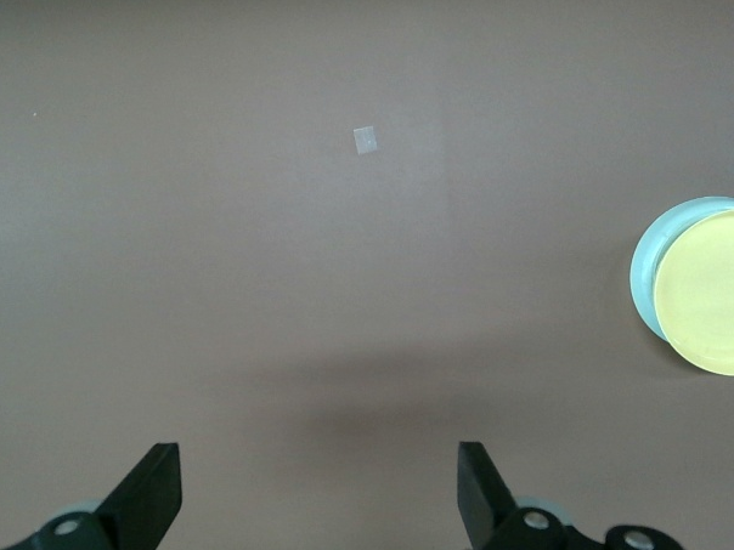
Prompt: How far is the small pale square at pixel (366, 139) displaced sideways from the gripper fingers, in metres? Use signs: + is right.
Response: +0.030

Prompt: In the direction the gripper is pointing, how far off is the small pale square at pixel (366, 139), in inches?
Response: 16.0

